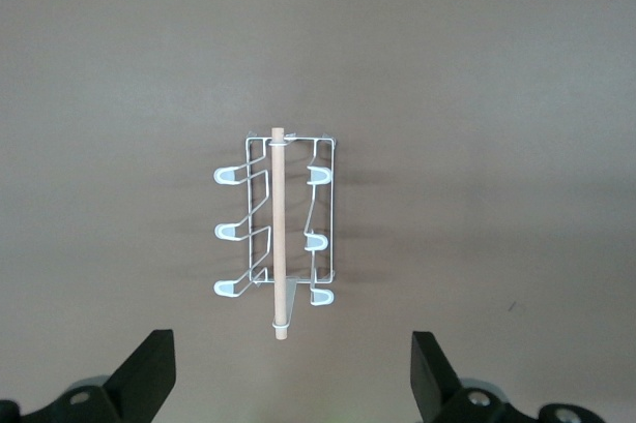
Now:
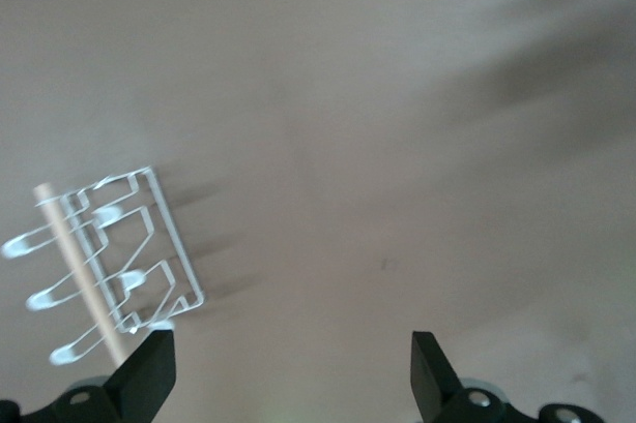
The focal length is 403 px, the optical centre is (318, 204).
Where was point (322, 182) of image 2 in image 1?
[485, 208]
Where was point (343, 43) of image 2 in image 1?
[559, 82]
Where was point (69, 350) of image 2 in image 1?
[231, 285]
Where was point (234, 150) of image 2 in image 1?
[416, 149]
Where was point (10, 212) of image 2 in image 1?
[194, 137]
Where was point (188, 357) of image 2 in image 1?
[295, 326]
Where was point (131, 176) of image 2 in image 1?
[315, 141]
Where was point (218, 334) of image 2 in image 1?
[331, 315]
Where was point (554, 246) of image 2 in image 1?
out of view
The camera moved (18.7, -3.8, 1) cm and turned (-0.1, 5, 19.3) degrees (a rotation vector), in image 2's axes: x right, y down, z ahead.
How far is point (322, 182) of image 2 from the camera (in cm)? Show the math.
Match in image 1: (485, 208)
Lens distortion: small
With the camera's turn undone = (485, 208) rotated by (0.1, -5, -19.3) degrees = (438, 159)
Disparity in x = 438 − 322 = 116 px
Pixels from centre = 438 − 318 = 120 px
Depth = (focal length × move right − pixels from centre × move ahead) ÷ disparity = (403 × 18.7 − 120 × 1) ÷ 116 = (7536.1 − 120) ÷ 116 = 7416.1 ÷ 116 = 63.9 cm
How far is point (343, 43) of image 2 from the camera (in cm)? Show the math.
Match in image 1: (559, 82)
Lens distortion: small
With the camera's turn undone = (559, 82) rotated by (0.1, -5, -19.3) degrees = (464, 22)
Disparity in x = 464 − 343 = 121 px
Pixels from centre = 464 − 318 = 146 px
Depth = (focal length × move right − pixels from centre × move ahead) ÷ disparity = (403 × 18.7 − 146 × 1) ÷ 121 = (7536.1 − 146) ÷ 121 = 7390.1 ÷ 121 = 61.1 cm
